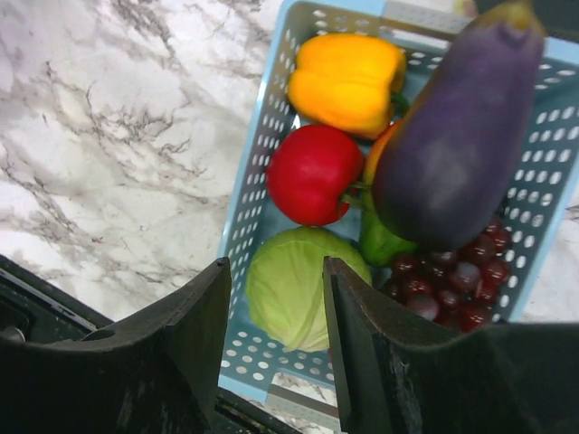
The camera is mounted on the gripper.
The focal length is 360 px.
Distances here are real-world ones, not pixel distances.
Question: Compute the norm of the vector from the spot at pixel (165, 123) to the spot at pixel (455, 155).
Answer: 10.6 inches

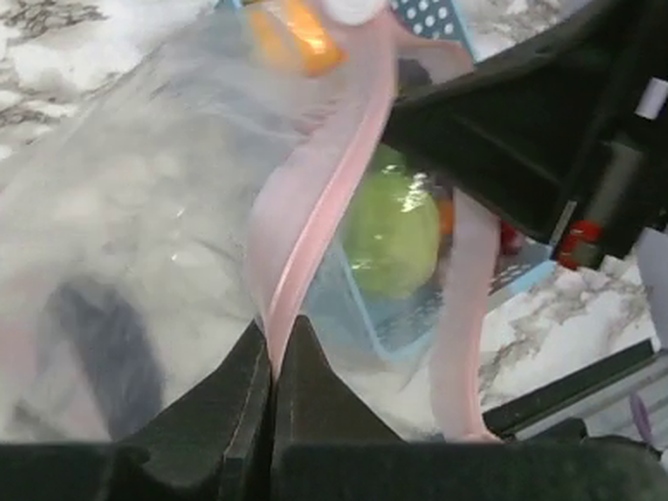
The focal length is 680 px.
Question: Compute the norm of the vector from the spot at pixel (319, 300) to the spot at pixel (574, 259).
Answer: 12.2 inches

